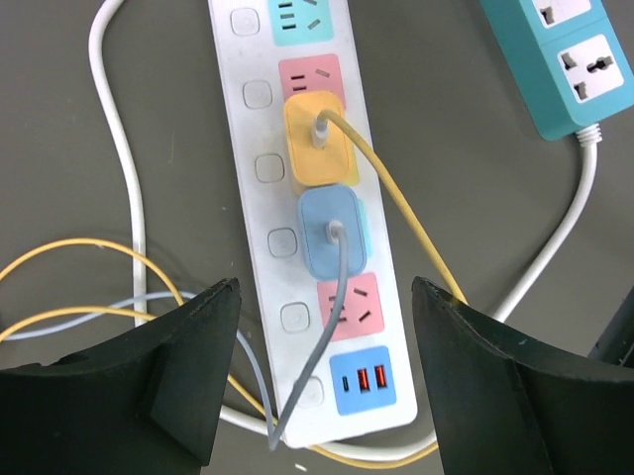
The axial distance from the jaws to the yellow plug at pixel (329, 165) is 5.4 cm.
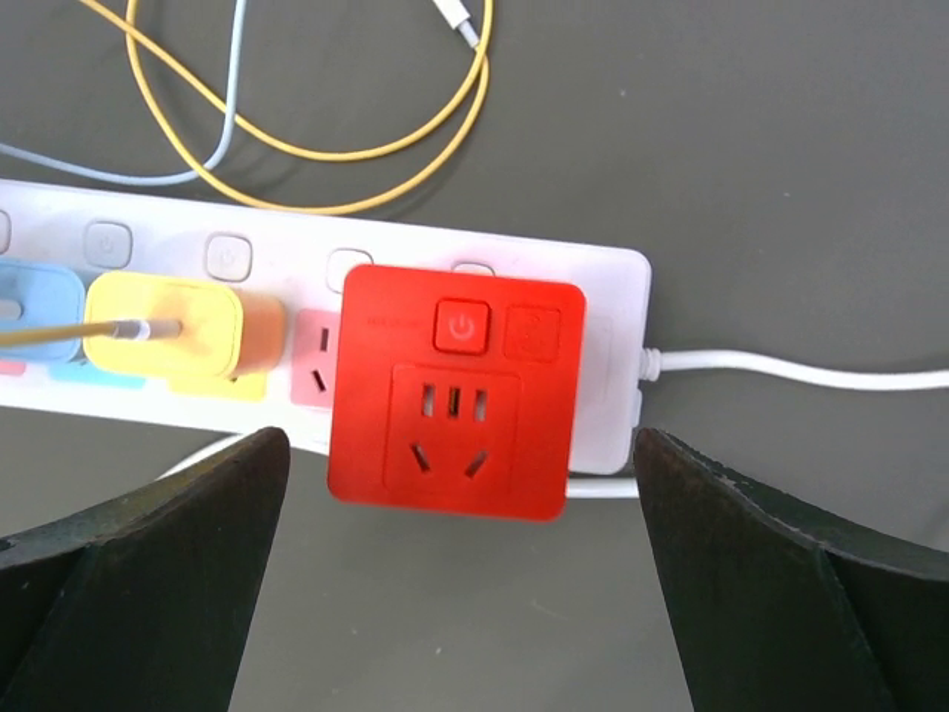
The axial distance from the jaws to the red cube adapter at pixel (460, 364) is 1.2 cm.
